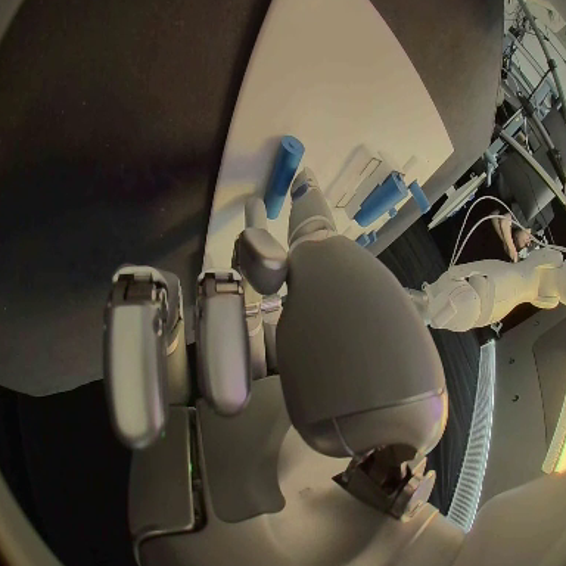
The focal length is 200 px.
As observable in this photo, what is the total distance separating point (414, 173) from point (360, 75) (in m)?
0.196

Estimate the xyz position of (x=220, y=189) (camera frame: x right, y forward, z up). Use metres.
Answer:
(-0.039, 0.113, 0.045)

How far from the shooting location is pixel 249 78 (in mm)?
67

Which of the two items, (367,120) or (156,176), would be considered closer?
(156,176)

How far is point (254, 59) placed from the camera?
0.061 meters

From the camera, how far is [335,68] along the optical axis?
3.02 inches

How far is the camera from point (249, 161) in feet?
0.349

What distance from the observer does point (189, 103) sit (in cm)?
6.7

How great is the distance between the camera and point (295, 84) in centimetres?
7.8

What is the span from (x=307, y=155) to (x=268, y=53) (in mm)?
68

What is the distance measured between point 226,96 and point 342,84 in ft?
0.217

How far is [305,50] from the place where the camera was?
0.065 meters

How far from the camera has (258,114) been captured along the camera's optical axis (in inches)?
3.31

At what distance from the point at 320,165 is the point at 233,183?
2.71 inches

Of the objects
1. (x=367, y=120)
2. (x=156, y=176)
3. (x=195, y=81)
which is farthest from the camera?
(x=367, y=120)

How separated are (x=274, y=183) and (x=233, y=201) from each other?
30 mm

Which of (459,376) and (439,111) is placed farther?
(459,376)

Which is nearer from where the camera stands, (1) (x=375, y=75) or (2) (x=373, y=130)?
(1) (x=375, y=75)

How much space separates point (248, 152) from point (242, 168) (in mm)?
10

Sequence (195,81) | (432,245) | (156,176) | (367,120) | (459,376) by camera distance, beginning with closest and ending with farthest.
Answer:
(195,81) → (156,176) → (367,120) → (459,376) → (432,245)

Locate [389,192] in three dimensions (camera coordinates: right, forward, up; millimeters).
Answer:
(103, 165, 69)

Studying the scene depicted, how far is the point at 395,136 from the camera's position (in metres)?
0.146

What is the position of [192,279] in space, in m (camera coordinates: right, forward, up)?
(-0.091, 0.188, 0.002)
